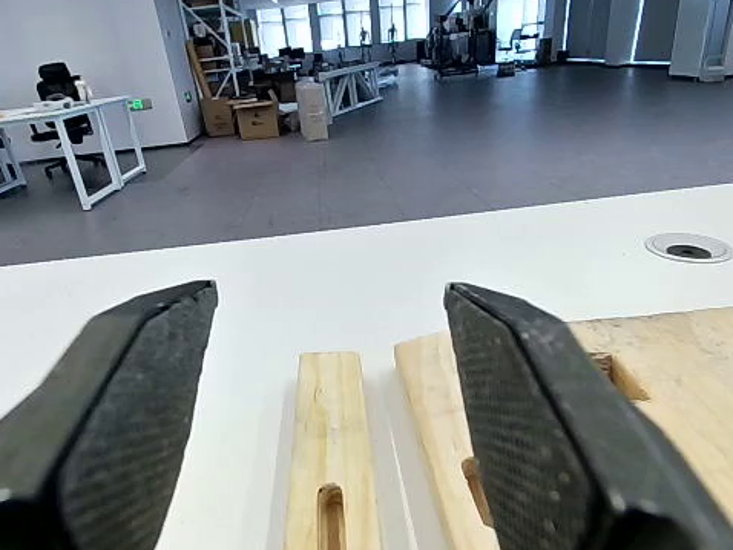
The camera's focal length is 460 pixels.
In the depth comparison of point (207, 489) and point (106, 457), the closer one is point (106, 457).
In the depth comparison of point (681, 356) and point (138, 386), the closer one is point (138, 386).
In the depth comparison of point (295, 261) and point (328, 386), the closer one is point (328, 386).
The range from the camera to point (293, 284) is 392 mm.
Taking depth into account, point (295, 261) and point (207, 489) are 245 mm apart.
